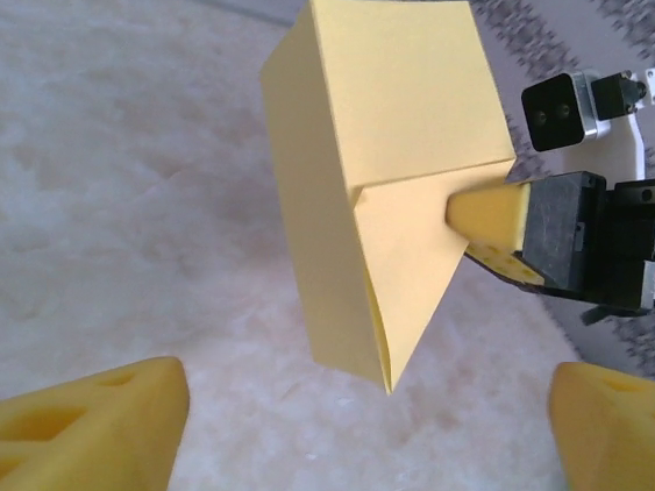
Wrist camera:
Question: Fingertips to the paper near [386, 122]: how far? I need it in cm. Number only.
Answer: 15.2

